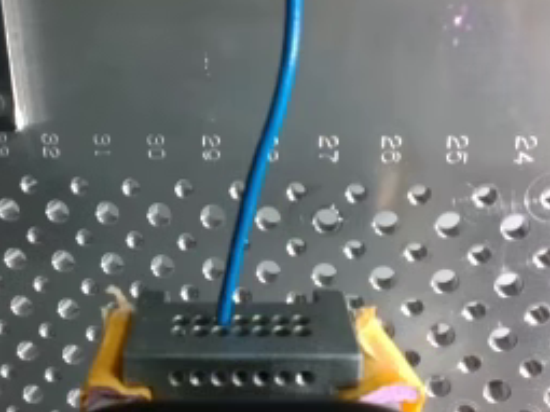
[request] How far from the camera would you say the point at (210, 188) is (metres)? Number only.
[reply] 0.227
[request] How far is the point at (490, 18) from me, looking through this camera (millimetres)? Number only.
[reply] 200
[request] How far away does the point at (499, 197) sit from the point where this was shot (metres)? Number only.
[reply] 0.214
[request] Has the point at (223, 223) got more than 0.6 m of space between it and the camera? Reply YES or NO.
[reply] NO.
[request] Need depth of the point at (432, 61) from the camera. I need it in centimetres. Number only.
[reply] 20.6
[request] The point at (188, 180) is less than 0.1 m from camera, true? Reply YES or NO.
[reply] NO.
